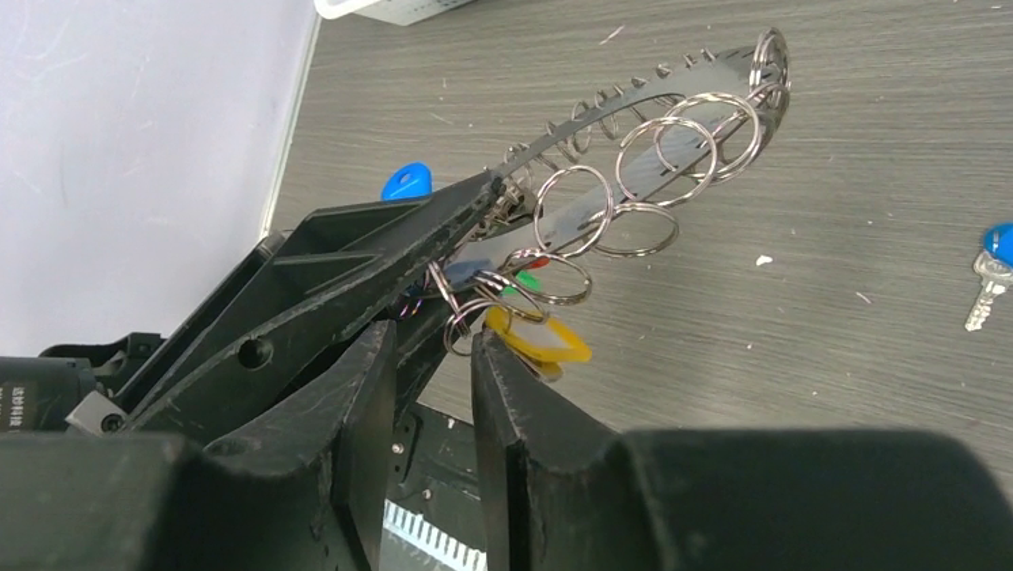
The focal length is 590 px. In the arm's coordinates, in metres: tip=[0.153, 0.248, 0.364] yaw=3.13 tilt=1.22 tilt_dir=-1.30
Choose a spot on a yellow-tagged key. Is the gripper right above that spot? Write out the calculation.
Yellow-tagged key: at (545, 341)
Where the gripper would land: (741, 390)
Error right in the image ≈ 0.012 m (as if seen from straight overhead; perspective puts the point's pixel left of the landing spot)
Error up in the image ≈ 0.003 m
Image right, in the arm's axes = (cos(yaw), sin(yaw)) = (cos(3.13), sin(3.13)) = (-1.000, 0.012)
Image up, in the arm's axes = (-sin(yaw), cos(yaw)) = (-0.012, -1.000)
Move = error right × image right + error up × image up = 0.012 × (-1.000, 0.012) + 0.003 × (-0.012, -1.000) = (-0.012, -0.003) m
Target = tip + move = (0.153, 0.248) + (-0.012, -0.003) = (0.141, 0.245) m
Length of the move = √((-0.012)² + (-0.003)²) = 0.012 m
Lined up (within 0.02 m)? 0.012 < 0.02, so yes
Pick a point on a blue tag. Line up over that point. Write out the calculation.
Blue tag: at (401, 181)
Where the gripper would land: (741, 390)
Error right in the image ≈ -0.048 m
Error up in the image ≈ 0.069 m
Image right, in the arm's axes = (cos(yaw), sin(yaw)) = (cos(3.13), sin(3.13)) = (-1.000, 0.012)
Image up, in the arm's axes = (-sin(yaw), cos(yaw)) = (-0.012, -1.000)
Move = error right × image right + error up × image up = -0.048 × (-1.000, 0.012) + 0.069 × (-0.012, -1.000) = (0.047, -0.070) m
Target = tip + move = (0.153, 0.248) + (0.047, -0.070) = (0.200, 0.178) m
Length of the move = √(0.047² + (-0.070)²) = 0.084 m
Lined up before moving (within 0.02 m)? 0.084 ≥ 0.02, so no
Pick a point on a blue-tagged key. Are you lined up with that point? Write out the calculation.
Blue-tagged key: at (1004, 242)
Where the gripper would land: (741, 390)
Error right in the image ≈ 0.153 m
Error up in the image ≈ 0.081 m
Image right, in the arm's axes = (cos(yaw), sin(yaw)) = (cos(3.13), sin(3.13)) = (-1.000, 0.012)
Image up, in the arm's axes = (-sin(yaw), cos(yaw)) = (-0.012, -1.000)
Move = error right × image right + error up × image up = 0.153 × (-1.000, 0.012) + 0.081 × (-0.012, -1.000) = (-0.154, -0.079) m
Target = tip + move = (0.153, 0.248) + (-0.154, -0.079) = (-0.001, 0.169) m
Length of the move = √((-0.154)² + (-0.079)²) = 0.173 m
Lined up (within 0.02 m)? 0.173 ≥ 0.02, so no
